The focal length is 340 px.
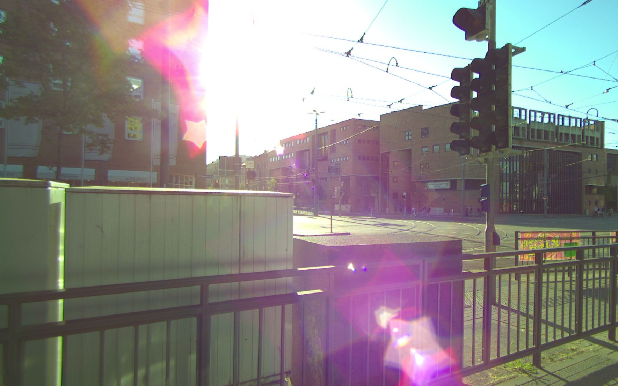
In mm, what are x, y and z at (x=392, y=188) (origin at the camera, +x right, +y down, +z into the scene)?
(18058, -858, 73826)

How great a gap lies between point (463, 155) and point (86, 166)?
26.0m

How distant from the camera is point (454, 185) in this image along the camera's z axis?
6277 centimetres

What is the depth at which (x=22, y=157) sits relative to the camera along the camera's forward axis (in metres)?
22.8

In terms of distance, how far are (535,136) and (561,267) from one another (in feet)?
241

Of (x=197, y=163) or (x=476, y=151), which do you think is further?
(x=197, y=163)

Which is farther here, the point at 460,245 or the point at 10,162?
the point at 10,162

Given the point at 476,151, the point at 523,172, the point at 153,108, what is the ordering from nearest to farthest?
the point at 476,151 → the point at 153,108 → the point at 523,172

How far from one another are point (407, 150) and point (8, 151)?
65.9 metres

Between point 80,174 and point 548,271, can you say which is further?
point 80,174

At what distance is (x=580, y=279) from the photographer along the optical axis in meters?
6.66

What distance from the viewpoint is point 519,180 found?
209 feet

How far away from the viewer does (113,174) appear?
24774mm

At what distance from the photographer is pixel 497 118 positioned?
15.0 ft

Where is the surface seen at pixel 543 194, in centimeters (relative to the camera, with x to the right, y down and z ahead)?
(3925, 27, 5637)

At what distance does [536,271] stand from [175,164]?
24997mm

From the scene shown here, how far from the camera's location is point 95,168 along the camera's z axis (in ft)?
80.5

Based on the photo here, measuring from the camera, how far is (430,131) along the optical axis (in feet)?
219

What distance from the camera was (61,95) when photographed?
1246 cm

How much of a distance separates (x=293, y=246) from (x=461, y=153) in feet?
25.6

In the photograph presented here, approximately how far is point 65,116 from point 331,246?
9.44 metres

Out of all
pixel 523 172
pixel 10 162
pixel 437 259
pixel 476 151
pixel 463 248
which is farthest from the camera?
pixel 523 172

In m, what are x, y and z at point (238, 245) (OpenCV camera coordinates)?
(-2.50, 1.80, 12.27)
